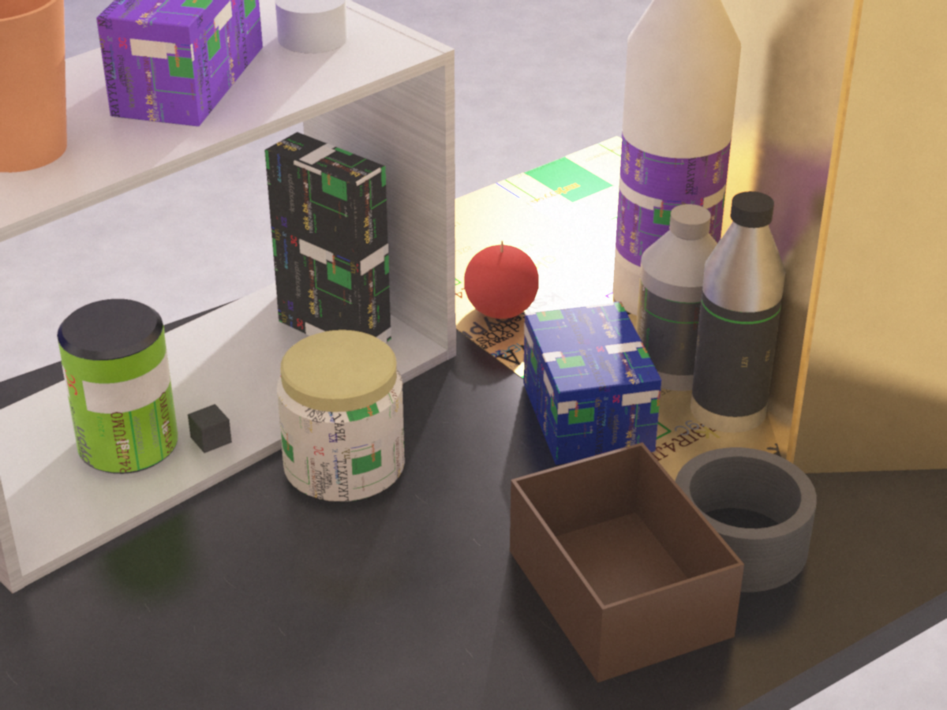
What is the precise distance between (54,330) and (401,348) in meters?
1.318

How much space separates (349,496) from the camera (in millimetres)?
1157

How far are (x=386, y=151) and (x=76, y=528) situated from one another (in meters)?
0.372

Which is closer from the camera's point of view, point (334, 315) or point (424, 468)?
point (424, 468)

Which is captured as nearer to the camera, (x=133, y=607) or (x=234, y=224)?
(x=133, y=607)

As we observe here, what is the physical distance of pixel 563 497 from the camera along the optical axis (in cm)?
111.5

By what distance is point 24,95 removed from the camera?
3.210 feet

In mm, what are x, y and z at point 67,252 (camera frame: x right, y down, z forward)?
(-672, -169, 2670)

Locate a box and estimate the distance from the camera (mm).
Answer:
(589, 381), 1170 mm

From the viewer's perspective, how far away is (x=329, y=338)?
1.164 meters

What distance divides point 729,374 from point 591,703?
11.89 inches

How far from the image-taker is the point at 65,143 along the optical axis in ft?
3.388

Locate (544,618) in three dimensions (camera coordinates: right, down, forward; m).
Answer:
(0.047, 0.175, 1.072)

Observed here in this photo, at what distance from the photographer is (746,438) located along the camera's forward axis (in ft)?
4.025

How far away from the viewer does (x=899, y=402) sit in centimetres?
116.0

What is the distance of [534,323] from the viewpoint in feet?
4.036

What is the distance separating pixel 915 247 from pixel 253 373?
0.517m

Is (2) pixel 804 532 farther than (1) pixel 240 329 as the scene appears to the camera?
No
